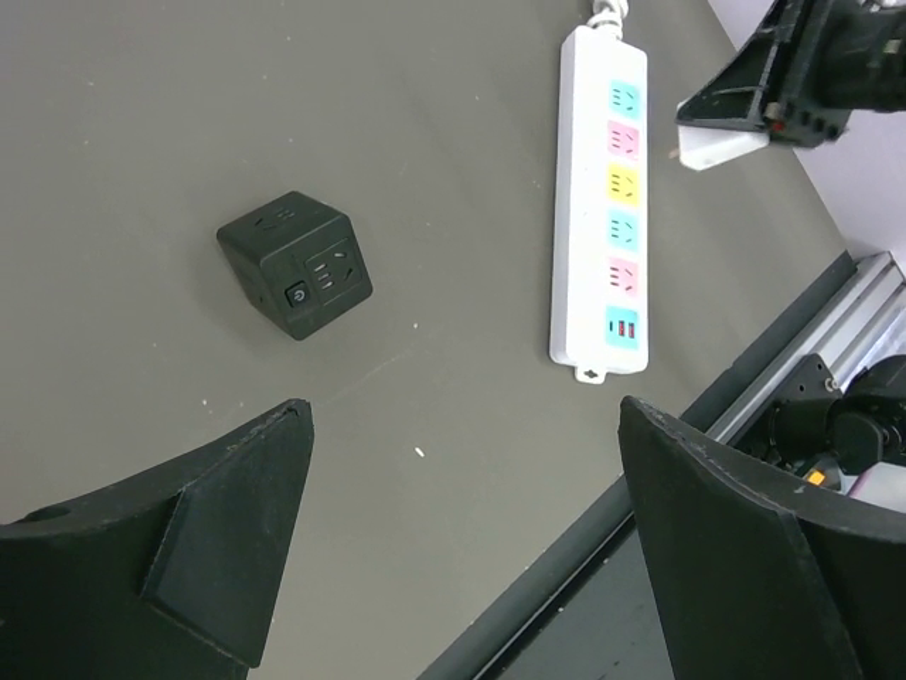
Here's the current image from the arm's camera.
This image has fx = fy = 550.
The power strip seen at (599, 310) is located 30.8 cm from the end effector's fingertips.
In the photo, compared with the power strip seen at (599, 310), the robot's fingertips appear lower.
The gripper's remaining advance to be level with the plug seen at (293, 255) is 14.4 cm.
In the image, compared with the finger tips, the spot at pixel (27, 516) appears lower.
